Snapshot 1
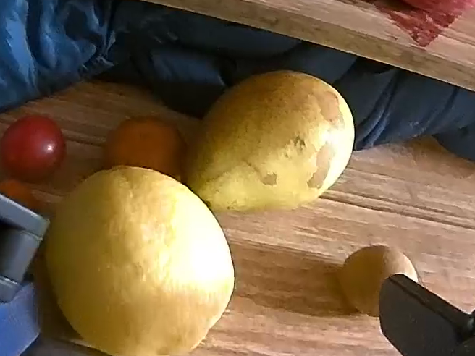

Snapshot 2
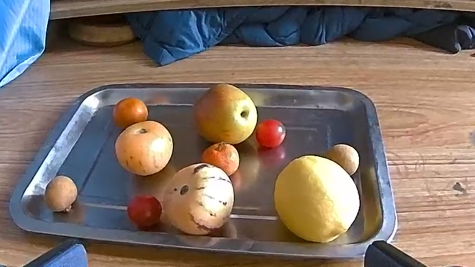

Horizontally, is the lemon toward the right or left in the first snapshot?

left

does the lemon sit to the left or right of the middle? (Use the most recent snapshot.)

right

